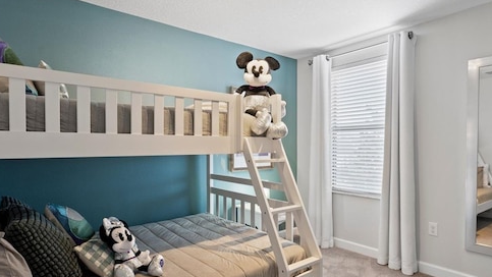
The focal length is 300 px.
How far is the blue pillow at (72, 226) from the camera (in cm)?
168.0
